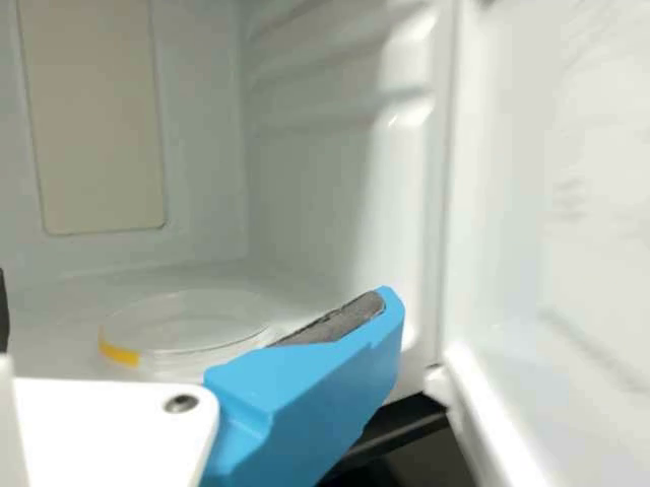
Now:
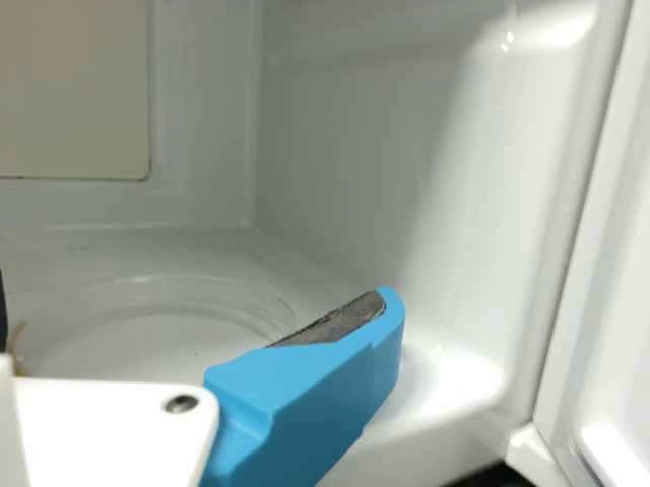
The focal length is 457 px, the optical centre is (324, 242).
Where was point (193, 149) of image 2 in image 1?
[198, 200]
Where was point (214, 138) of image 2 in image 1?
[213, 190]
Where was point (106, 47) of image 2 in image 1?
[129, 131]
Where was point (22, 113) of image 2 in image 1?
[70, 185]
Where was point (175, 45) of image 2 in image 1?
[179, 124]
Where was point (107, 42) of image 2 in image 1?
[129, 128]
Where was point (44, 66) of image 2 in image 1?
[84, 149]
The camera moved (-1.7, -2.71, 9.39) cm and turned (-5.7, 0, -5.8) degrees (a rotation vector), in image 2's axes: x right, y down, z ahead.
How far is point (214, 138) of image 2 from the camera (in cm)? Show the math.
In image 1: (213, 190)
Lens distortion: small
Without the rotation = (213, 190) rotated by (5.7, 0, 5.8) degrees = (219, 132)
Shift in y = 132 − 138 = -6 px, too small to triangulate
Estimated depth ≈ 34.6 cm
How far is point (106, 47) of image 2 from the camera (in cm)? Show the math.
In image 1: (129, 131)
Lens distortion: small
Without the rotation = (129, 131) rotated by (5.7, 0, 5.8) degrees = (138, 62)
Shift in x = 138 − 106 = 32 px
Pixels from centre = 138 − 324 = -186 px
Depth = (focal length × move right − pixels from centre × move ahead) / shift = (457 × (-1.7) − (-186) × 9.39) / 32 = (-776.9 − (-1746.54)) / 32 = 969.64 / 32 = 30.3 cm
